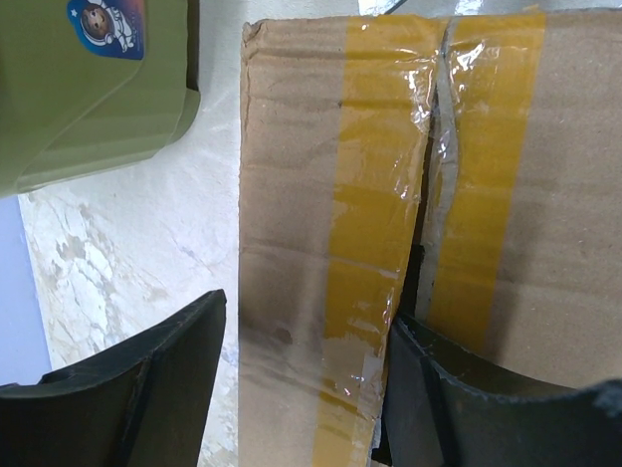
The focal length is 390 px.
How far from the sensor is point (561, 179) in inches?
3.84

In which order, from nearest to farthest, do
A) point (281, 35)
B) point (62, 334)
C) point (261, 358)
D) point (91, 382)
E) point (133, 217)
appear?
point (91, 382) → point (281, 35) → point (261, 358) → point (133, 217) → point (62, 334)

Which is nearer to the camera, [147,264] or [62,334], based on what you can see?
[147,264]

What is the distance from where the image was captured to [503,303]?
110 millimetres

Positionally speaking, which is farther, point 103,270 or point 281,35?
point 103,270

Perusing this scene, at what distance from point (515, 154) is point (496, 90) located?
17mm

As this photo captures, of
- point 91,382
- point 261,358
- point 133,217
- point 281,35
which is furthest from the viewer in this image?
point 133,217

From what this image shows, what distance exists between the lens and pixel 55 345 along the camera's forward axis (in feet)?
1.571

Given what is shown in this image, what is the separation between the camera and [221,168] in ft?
0.970

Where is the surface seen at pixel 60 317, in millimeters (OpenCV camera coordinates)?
(-294, 98, 455)

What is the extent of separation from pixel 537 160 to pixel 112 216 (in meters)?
0.360

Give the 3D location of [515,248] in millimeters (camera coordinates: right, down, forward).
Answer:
(56, 4, 106)

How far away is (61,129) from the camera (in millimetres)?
187

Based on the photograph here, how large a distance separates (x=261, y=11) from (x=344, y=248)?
0.647ft

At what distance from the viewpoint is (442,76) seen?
102 millimetres

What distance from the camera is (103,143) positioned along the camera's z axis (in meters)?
0.218

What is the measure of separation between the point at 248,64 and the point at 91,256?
34.8 centimetres

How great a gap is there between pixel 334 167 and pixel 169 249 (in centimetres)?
26.4

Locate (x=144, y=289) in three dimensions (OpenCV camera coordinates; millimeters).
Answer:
(-160, 54, 375)

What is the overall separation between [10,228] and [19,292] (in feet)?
0.252

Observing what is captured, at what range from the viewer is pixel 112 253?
37.9 centimetres

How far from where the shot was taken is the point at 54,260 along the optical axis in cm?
42.6

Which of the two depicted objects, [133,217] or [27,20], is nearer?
[27,20]
